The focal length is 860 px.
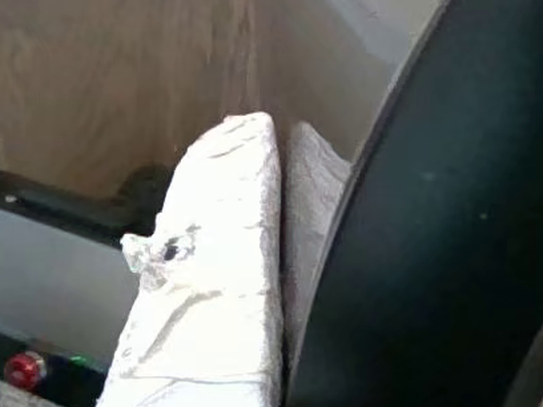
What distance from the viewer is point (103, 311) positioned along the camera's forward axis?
2.070 ft

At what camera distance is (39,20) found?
0.909m

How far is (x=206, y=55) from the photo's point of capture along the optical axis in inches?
32.97

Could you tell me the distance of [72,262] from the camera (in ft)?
2.062

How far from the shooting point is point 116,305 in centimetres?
62.5

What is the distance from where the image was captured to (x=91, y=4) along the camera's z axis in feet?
2.886

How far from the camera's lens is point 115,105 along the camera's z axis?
888mm

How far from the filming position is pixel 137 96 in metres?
0.875

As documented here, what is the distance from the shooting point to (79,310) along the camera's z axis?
63.7 centimetres
